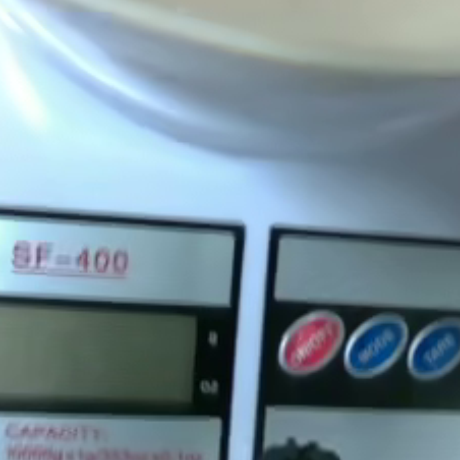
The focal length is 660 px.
Query: To push the display seen at (74, 351) away from the red button seen at (312, 349), should I put my hand on the left or right side of the display seen at (74, 351), as seen from the camera?
(A) right
(B) left
Result: A
Query: If the robot was trying to centre the display seen at (74, 351), did its aim overshoot to the left?
(A) yes
(B) no
Result: B
